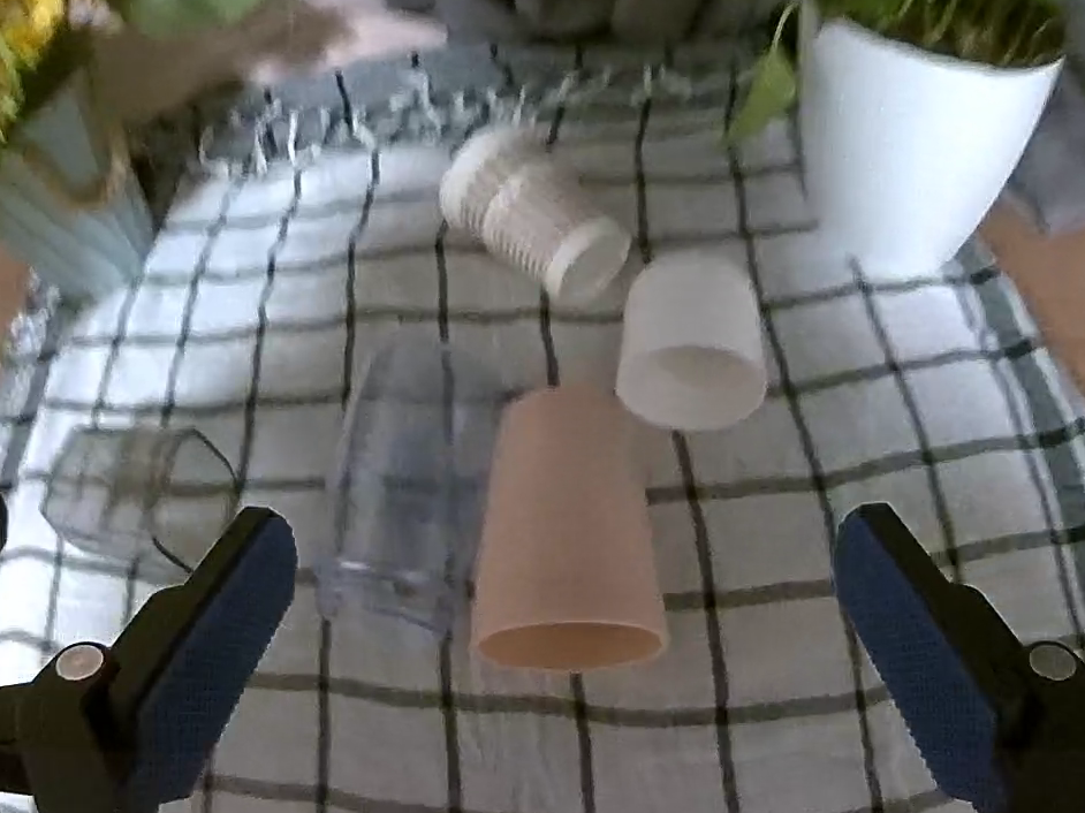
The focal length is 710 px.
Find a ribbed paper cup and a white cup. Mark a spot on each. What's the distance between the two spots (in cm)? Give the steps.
Ribbed paper cup: at (526, 212), depth ≈ 36.7 cm
White cup: at (689, 343), depth ≈ 29.2 cm
Difference across the image ≈ 9.7 cm
Depth difference = 36.7 − 29.2 = 7.5 cm
Straight-line distance = √(difference across the image² + depth difference²) = √(9.7² + 7.5²) = 12.3 cm
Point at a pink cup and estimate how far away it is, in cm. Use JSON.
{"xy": [567, 549], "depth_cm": 24.2}
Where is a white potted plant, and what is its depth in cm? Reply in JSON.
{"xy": [915, 145], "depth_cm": 29.8}
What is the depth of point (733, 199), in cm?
43.1
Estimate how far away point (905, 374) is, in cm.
33.9
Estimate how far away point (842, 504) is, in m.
0.303
